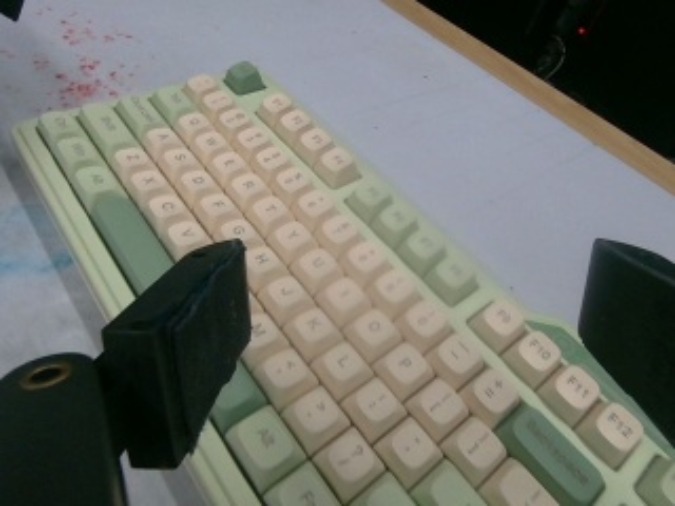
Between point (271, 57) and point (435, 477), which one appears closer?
point (435, 477)

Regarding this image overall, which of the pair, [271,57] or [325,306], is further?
[271,57]

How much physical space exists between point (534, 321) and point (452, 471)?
0.079 m

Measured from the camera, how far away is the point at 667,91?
135.0 cm

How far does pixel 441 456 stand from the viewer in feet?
0.502

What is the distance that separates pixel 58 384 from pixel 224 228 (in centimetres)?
14.3

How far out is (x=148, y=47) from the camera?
1.161 ft

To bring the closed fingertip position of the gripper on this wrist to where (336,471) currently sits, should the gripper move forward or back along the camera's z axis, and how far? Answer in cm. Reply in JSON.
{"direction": "forward", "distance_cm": 3.3}

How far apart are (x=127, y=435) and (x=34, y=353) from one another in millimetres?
146

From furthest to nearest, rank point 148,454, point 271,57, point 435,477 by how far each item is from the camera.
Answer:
point 271,57 → point 435,477 → point 148,454

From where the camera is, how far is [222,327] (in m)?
0.086

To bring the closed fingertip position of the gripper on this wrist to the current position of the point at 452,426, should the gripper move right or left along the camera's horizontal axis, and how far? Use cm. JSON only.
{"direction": "right", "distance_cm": 2.2}

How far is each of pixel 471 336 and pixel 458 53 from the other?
357 millimetres

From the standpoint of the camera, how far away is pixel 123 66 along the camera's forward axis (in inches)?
13.11

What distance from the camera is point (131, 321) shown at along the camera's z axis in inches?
2.73

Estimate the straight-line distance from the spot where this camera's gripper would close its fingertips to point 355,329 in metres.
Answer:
0.073

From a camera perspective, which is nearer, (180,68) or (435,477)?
(435,477)

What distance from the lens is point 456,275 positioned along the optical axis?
196 mm

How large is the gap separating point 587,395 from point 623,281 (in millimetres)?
104

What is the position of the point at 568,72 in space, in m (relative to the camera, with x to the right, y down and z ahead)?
(0.844, -0.660, 1.597)

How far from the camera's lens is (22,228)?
22.8 centimetres

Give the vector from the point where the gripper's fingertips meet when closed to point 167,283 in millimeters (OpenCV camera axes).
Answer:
(-48, -1, -30)

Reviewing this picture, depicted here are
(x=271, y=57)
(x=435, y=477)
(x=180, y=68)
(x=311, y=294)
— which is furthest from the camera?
(x=271, y=57)

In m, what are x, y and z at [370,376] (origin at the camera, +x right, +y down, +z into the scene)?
(0.012, 0.045, 0.169)

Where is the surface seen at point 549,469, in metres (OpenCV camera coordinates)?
(0.072, 0.073, 0.149)

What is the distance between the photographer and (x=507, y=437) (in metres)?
0.158

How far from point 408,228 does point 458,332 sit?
0.054 metres
